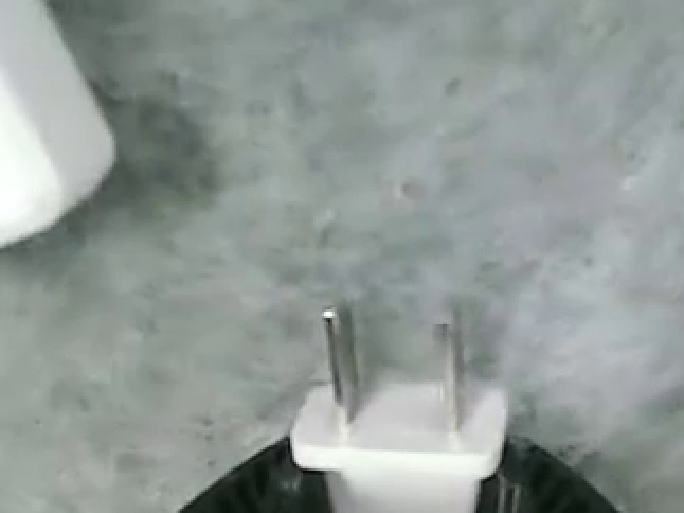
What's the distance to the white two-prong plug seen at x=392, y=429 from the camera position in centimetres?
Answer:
11.1
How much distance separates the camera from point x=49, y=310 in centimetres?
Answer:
11.0
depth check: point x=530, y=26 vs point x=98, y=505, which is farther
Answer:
point x=98, y=505
